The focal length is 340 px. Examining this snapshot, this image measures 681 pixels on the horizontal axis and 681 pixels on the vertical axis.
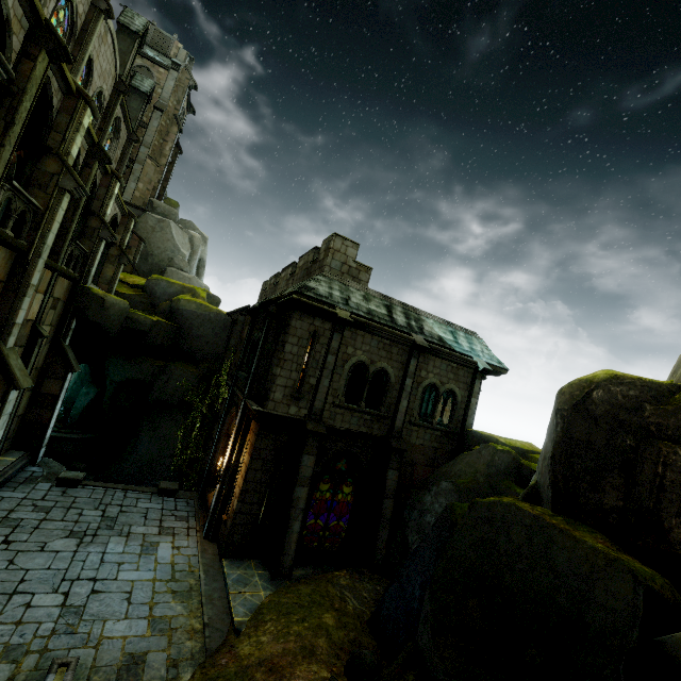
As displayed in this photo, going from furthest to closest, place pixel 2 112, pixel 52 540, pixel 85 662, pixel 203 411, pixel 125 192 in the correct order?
pixel 125 192, pixel 203 411, pixel 52 540, pixel 2 112, pixel 85 662

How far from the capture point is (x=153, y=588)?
1002 centimetres

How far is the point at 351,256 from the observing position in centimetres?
1527

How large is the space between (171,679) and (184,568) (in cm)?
401

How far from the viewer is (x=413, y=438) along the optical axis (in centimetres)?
1485

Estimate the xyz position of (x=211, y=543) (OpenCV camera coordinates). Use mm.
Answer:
(-4963, 7781, 13070)

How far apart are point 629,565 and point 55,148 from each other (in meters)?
17.6

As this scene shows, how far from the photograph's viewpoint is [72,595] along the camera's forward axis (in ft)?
29.6

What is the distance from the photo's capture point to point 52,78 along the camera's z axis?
10.2m

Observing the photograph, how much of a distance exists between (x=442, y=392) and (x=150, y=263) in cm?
2698

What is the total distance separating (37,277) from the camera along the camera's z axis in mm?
11242

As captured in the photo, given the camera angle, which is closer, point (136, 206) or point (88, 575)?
point (88, 575)

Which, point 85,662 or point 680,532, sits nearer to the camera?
point 680,532

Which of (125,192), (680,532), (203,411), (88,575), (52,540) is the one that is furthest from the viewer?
(125,192)

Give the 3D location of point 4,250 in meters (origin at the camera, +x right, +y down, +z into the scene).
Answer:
(-9.79, -2.62, 9.93)

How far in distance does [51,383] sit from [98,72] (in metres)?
17.6

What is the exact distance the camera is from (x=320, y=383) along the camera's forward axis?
42.8ft

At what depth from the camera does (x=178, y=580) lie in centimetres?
1065

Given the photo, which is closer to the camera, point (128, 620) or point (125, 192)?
point (128, 620)

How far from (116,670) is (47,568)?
4241mm

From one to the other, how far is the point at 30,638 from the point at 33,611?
88 cm

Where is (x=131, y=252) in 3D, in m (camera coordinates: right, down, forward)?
(-16.80, -7.05, 27.36)

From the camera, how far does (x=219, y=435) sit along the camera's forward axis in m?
17.0
